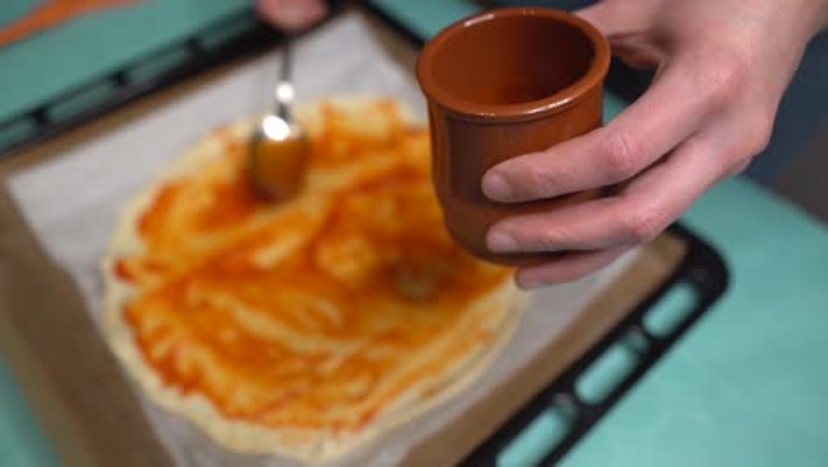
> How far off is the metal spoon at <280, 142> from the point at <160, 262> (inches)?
4.3
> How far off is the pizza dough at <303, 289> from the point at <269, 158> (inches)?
3.8
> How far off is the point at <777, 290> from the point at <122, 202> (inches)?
15.5
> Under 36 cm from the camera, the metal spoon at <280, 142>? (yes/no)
no
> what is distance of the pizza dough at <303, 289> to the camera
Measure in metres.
0.671
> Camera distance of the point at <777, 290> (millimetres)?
630
